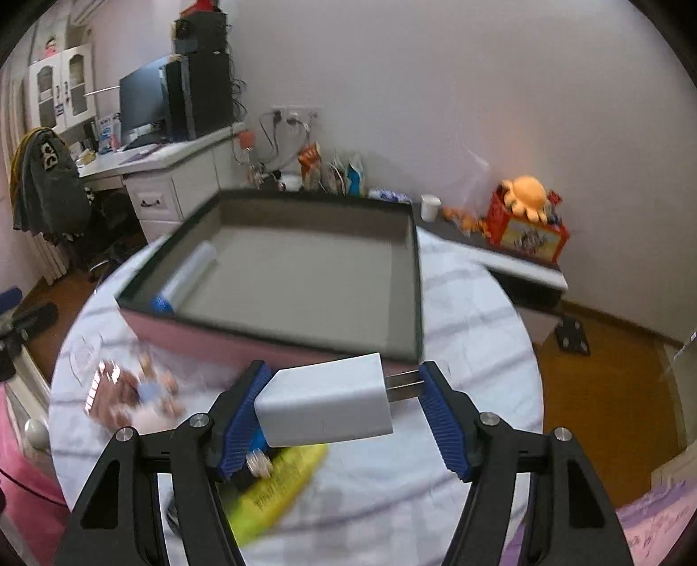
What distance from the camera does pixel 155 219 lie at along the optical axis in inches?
34.60

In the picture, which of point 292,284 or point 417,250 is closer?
point 417,250

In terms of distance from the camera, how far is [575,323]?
1184 millimetres

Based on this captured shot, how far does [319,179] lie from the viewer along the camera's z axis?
3.784ft

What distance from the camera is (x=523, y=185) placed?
828 mm

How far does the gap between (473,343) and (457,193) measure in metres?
0.960

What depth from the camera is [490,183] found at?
1.002 meters

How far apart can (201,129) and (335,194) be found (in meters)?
0.898

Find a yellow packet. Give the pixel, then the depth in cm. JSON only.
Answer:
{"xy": [275, 486], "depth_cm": 13.9}

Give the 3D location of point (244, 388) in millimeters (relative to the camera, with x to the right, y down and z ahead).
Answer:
(-36, 37, 87)

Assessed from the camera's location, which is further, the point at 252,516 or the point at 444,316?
the point at 444,316

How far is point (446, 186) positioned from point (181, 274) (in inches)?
42.72

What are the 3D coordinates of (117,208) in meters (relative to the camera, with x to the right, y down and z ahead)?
(-1.215, -0.417, 1.033)

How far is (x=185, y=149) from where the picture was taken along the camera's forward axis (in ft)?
2.524

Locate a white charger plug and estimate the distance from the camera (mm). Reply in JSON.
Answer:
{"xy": [328, 403], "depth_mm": 87}

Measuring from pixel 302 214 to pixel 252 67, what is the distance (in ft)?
3.571

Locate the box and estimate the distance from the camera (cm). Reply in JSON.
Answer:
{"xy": [240, 343], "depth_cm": 19.2}

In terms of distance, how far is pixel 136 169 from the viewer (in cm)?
73.0

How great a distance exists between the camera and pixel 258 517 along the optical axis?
4.72 inches

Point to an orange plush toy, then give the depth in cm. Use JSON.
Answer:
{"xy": [525, 197], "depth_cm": 83.0}

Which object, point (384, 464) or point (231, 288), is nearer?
point (384, 464)
